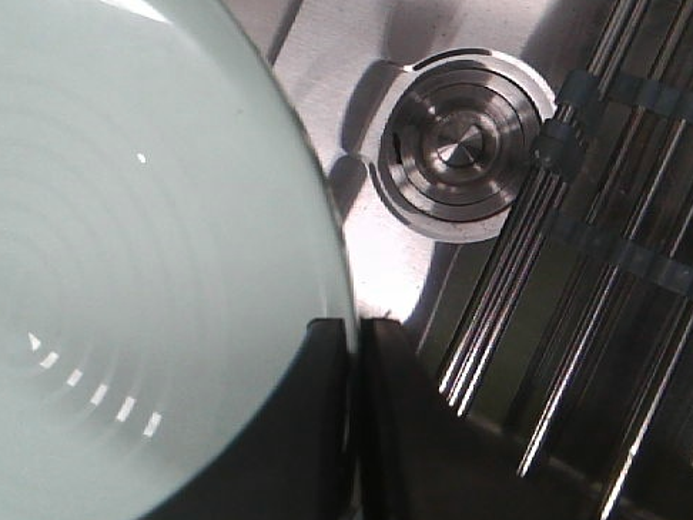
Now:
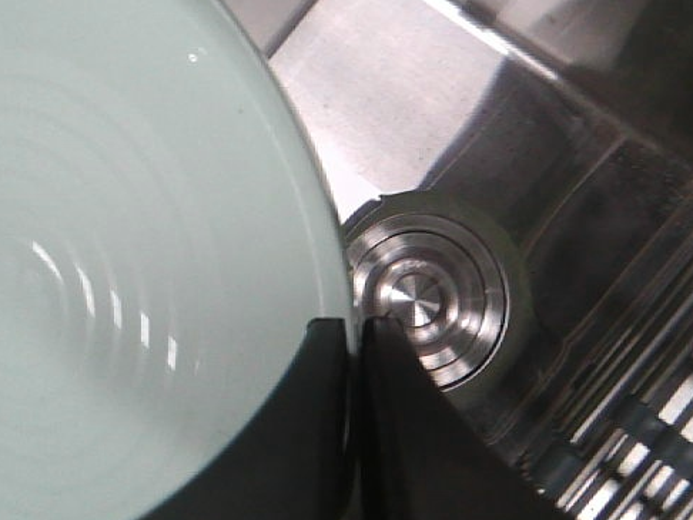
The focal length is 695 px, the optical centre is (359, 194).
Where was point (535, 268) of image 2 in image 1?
[557, 83]
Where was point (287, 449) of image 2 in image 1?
on the gripper
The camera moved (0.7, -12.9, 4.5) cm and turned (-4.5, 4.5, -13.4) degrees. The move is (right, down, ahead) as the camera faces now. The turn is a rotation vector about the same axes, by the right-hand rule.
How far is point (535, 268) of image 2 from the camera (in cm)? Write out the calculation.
Same point in image 1: (557, 83)
Lens distortion: small
Corrected for the turn = (557, 83) rotated by (4.5, -4.5, 13.4) degrees = (528, 72)
Disparity in y = 72 − 268 = -196 px
Pixels from centre = 72 − 194 = -122 px
Depth = (focal length × move down − pixels from centre × move ahead) / disparity = (695 × (-12.9) − (-122) × 4.5) / (-196) = (-8965.5 − (-549)) / (-196) = -8416.5 / (-196) = 42.9 cm
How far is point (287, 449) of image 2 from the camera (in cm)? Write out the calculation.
Same point in image 1: it moves with the camera, so can't triangulate
Depth by eye ≈ 7.5 cm
